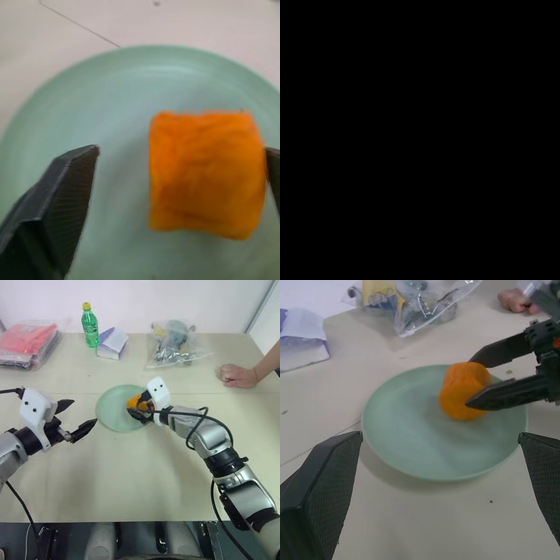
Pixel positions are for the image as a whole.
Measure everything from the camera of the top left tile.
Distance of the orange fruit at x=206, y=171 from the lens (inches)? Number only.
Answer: 3.8
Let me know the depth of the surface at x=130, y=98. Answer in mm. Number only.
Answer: 197
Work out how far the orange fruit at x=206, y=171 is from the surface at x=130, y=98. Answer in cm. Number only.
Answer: 11.8
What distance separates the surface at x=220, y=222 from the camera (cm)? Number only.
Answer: 9.2
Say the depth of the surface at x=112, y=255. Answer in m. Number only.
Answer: 0.121
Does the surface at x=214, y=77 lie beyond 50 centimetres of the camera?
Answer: No
